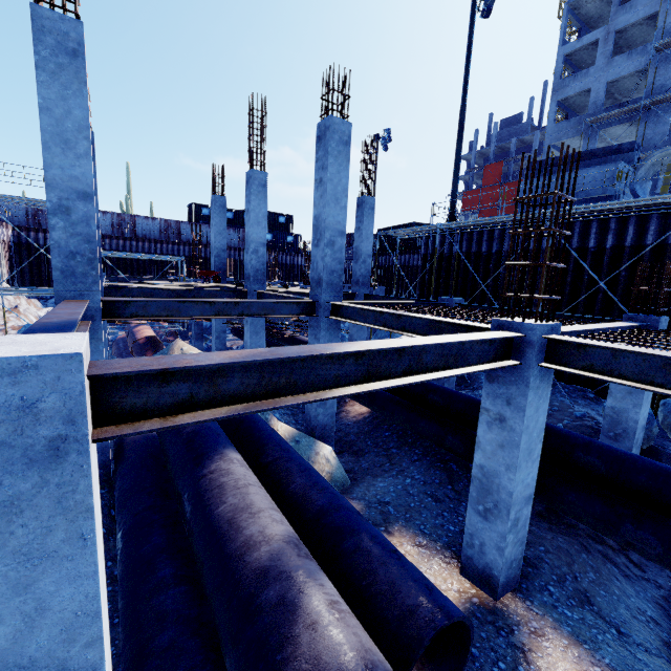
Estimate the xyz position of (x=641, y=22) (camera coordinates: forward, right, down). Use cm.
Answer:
(2872, 2616, -2679)

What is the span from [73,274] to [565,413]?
41.8 ft

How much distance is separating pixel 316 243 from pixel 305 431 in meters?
4.97

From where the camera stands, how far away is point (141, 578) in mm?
3574

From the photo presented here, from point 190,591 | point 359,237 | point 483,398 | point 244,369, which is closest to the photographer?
point 244,369

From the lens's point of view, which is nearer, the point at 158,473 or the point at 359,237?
the point at 158,473

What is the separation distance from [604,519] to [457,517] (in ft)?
7.61

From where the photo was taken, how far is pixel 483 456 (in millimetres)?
4734

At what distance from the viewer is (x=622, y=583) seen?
18.1 ft

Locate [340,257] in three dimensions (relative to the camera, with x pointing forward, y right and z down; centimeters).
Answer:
(822, 12, -191)

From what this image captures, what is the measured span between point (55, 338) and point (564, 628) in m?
6.41

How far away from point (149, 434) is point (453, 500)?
20.6 ft

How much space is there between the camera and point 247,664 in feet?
7.70

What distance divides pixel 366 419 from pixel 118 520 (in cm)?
812

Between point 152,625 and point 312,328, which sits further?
point 312,328

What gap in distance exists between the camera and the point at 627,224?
35.0 feet

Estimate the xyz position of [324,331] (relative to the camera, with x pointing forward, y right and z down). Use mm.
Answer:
(8328, -273, -91)

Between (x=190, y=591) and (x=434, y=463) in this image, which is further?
(x=434, y=463)

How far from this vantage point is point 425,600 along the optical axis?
2.95m

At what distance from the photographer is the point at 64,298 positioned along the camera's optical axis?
543cm

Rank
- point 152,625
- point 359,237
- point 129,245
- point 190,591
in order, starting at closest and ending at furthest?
point 152,625 < point 190,591 < point 359,237 < point 129,245

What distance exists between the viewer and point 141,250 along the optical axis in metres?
31.1

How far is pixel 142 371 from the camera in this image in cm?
187
